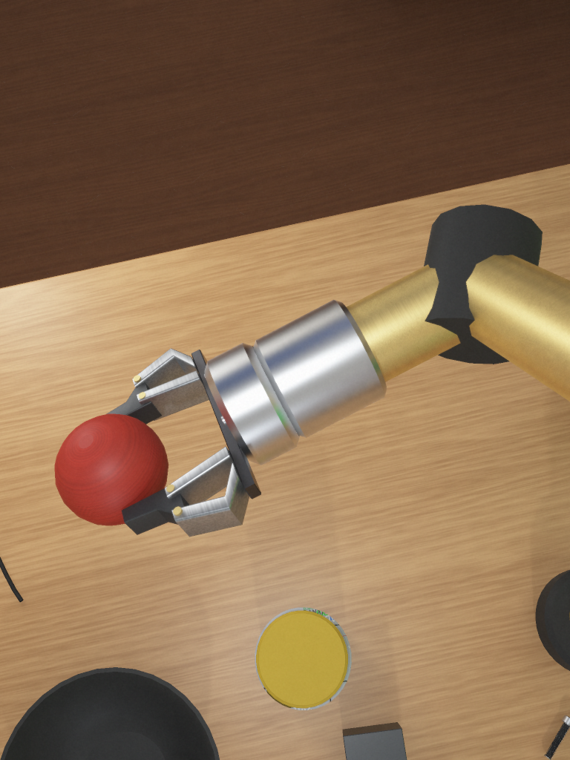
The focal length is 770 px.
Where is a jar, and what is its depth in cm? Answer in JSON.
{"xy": [303, 658], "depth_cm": 51.0}
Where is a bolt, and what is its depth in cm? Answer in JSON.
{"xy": [558, 737], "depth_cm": 56.6}
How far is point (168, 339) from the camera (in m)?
0.692
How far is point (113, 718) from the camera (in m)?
0.589
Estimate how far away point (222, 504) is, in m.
0.378
